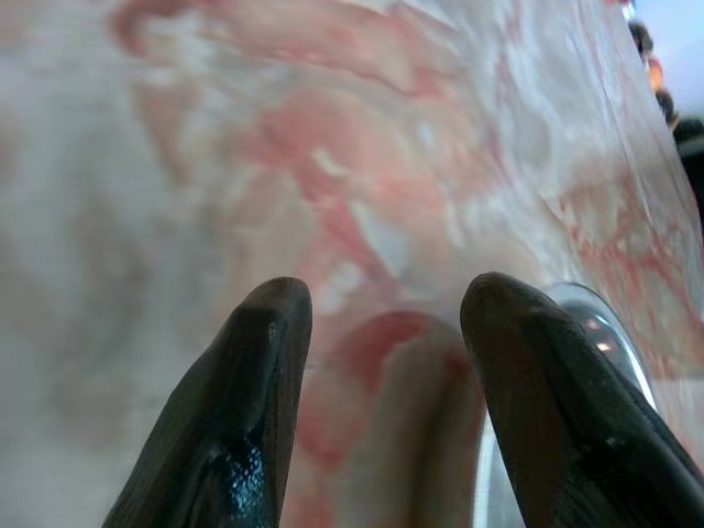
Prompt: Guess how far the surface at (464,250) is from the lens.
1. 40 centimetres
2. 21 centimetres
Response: 2. 21 centimetres

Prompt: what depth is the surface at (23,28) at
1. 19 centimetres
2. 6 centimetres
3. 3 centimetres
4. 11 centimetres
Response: 4. 11 centimetres

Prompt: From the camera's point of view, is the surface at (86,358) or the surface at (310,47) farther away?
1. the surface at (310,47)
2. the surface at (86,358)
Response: 1. the surface at (310,47)

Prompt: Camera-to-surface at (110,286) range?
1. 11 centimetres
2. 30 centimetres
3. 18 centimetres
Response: 1. 11 centimetres

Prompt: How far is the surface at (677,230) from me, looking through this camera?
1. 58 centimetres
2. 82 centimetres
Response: 1. 58 centimetres

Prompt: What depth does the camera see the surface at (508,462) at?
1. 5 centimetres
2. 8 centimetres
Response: 2. 8 centimetres

